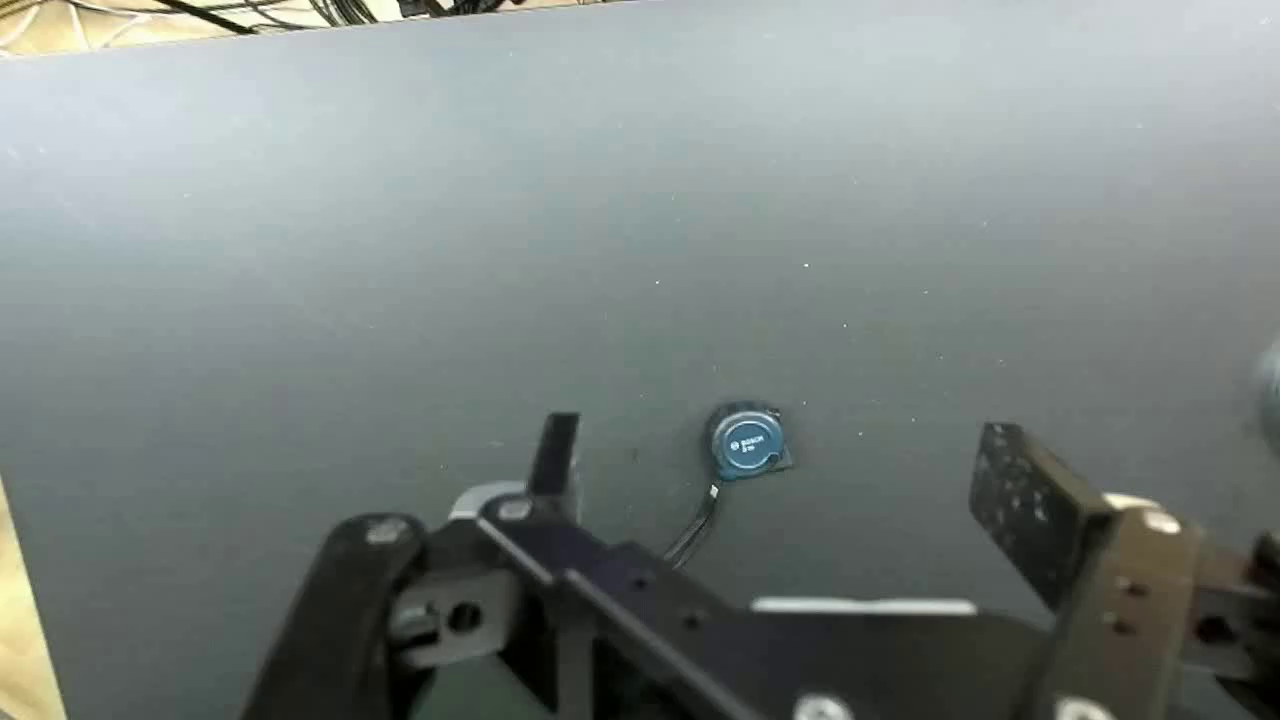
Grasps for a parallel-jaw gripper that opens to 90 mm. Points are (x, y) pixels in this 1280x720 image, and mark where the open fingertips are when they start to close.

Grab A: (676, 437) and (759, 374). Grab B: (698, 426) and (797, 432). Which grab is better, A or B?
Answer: B

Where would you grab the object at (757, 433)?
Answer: [[697, 444], [789, 424]]

